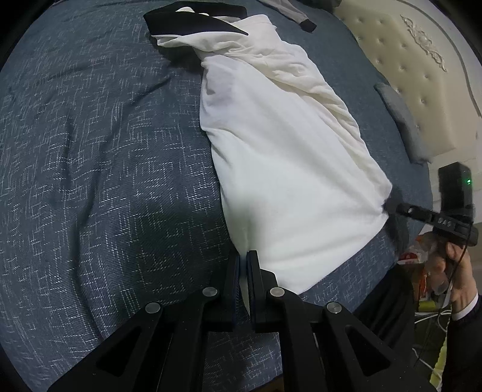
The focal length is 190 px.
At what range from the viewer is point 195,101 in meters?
0.161

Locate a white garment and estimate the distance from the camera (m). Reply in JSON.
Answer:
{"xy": [286, 151], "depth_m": 0.159}

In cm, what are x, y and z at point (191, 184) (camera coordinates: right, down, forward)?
(-3.9, -1.6, 14.1)

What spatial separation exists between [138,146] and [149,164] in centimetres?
2.2

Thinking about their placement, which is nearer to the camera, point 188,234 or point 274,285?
point 274,285

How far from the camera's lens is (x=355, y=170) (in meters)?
0.196

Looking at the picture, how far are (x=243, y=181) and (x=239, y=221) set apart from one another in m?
0.031

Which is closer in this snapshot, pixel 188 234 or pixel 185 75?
pixel 188 234

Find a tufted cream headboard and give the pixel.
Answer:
(406, 60)

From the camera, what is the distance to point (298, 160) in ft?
0.533

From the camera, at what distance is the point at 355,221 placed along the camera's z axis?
19.0 centimetres

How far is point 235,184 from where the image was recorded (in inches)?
5.45

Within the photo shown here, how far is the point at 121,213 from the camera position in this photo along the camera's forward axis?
119 mm

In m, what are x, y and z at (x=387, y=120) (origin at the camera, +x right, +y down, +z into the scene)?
(0.416, -0.241, 0.367)

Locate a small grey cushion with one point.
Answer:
(400,120)

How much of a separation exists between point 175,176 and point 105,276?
0.095 meters

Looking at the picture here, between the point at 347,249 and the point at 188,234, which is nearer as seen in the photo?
the point at 188,234

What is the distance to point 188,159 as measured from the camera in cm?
14.4

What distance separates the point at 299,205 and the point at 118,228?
0.481 ft

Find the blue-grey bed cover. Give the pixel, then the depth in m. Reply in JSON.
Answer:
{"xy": [90, 151], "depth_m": 0.111}

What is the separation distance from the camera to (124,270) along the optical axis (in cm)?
10.9
